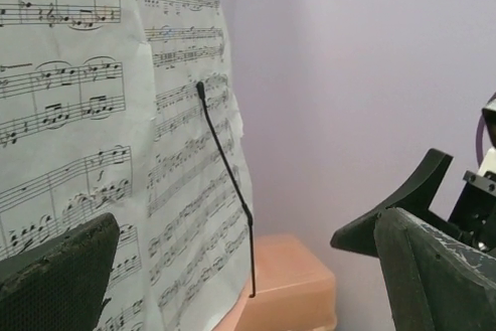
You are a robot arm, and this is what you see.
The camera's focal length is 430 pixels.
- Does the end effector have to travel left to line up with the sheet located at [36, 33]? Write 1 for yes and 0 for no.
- 1
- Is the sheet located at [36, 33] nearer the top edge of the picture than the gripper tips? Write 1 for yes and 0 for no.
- 1.
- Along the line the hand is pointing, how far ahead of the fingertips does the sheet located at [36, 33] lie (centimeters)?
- Estimated 6.0 cm.
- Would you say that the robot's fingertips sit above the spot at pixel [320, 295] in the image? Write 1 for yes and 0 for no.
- 1.
